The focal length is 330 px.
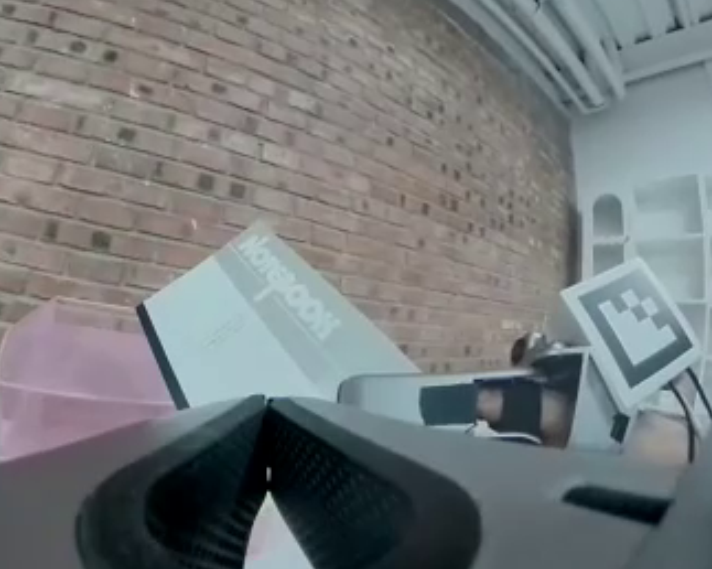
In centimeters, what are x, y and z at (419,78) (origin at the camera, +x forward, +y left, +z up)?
(110.2, -26.7, 73.1)

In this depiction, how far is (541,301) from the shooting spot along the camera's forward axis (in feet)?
5.77

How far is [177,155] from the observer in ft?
1.98

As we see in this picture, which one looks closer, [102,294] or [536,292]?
[102,294]

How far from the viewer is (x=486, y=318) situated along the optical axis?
1.39m

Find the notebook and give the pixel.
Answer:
(267, 318)

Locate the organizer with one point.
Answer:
(67,376)

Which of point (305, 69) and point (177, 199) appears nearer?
point (177, 199)

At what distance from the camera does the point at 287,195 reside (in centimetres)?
78.6

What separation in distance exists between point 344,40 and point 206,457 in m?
1.13

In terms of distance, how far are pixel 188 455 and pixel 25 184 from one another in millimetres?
709

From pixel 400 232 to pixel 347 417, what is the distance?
0.97 meters

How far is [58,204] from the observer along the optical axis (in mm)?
457

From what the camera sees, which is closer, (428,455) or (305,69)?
(428,455)

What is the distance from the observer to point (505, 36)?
1537 millimetres

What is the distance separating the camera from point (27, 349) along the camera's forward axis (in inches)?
9.10

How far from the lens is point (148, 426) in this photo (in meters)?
0.08

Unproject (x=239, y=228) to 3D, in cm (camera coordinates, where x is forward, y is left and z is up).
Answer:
(71.2, 26.1, 12.6)

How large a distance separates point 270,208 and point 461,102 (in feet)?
3.26
